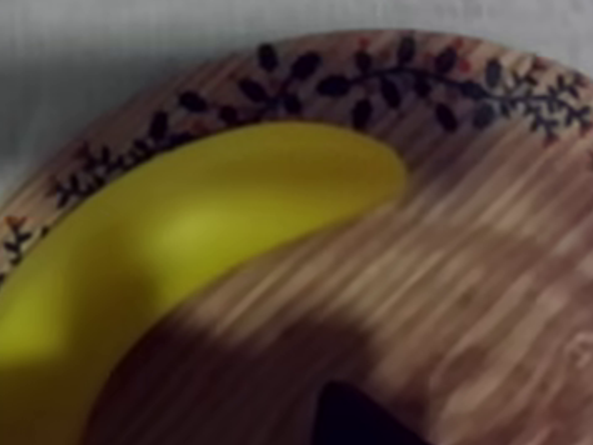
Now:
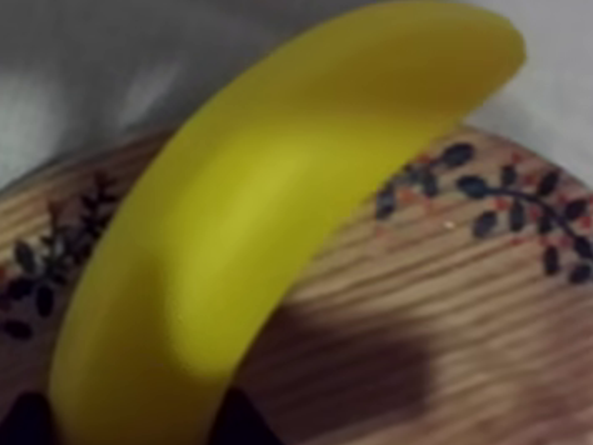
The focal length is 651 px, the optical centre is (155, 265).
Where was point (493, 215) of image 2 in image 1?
[367, 102]
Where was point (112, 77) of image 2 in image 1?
out of view
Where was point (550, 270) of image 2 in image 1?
[450, 127]
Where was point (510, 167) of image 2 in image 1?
[361, 53]
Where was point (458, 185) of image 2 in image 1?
[319, 91]
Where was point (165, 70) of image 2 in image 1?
[36, 116]
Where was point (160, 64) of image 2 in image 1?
[30, 112]
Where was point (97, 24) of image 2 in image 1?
out of view
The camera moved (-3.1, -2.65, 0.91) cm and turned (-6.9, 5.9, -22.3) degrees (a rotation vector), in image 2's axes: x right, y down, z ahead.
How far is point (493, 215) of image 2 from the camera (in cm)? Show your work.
Same point in image 1: (367, 102)
Lens distortion: too large to triangulate
Depth ≈ 14.5 cm
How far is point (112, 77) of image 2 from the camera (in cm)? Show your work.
Same point in image 1: out of view, so can't triangulate
Depth ≈ 16.1 cm
